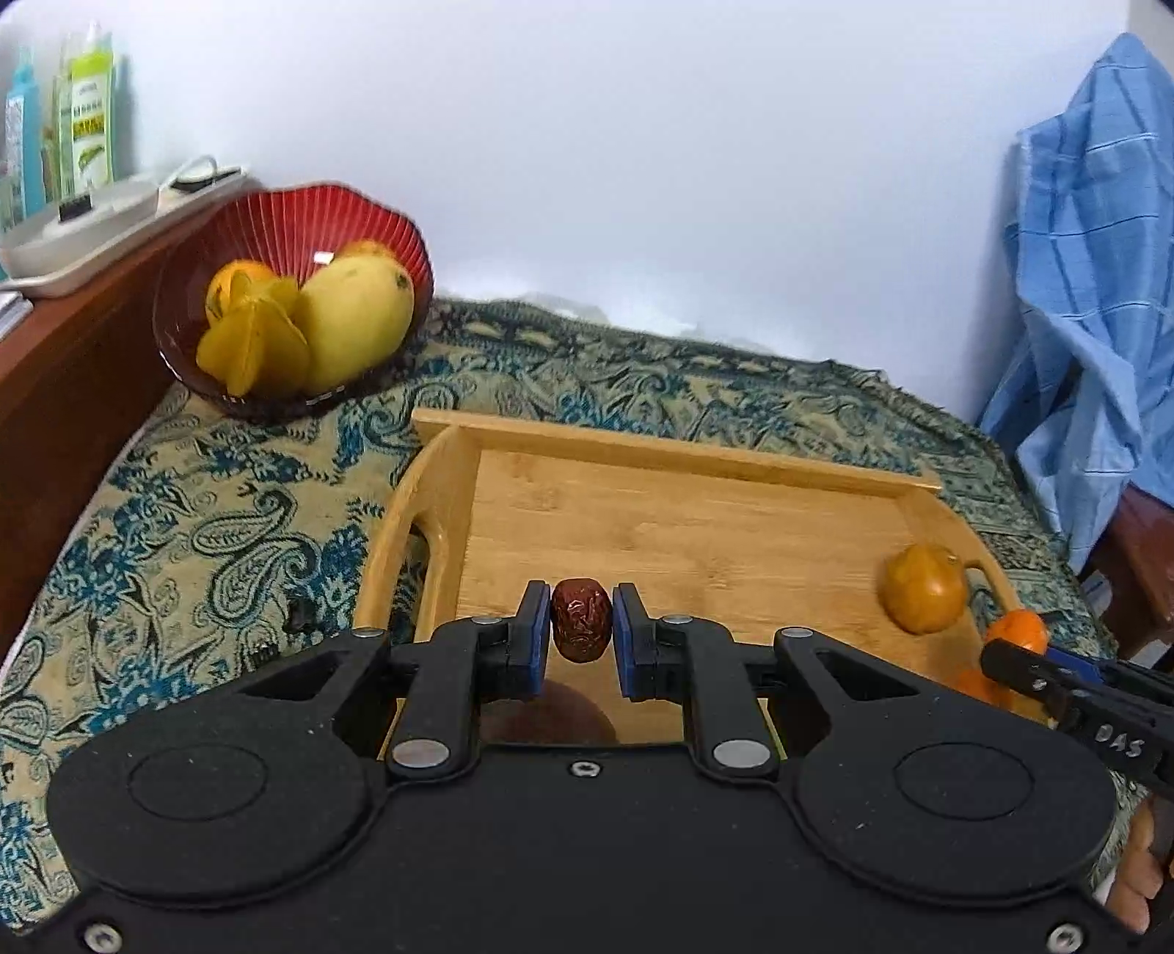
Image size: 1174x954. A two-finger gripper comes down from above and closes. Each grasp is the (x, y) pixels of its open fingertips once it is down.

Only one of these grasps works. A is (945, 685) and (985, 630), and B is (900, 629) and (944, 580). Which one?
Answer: B

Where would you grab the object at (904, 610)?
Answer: [[876, 550], [964, 646]]

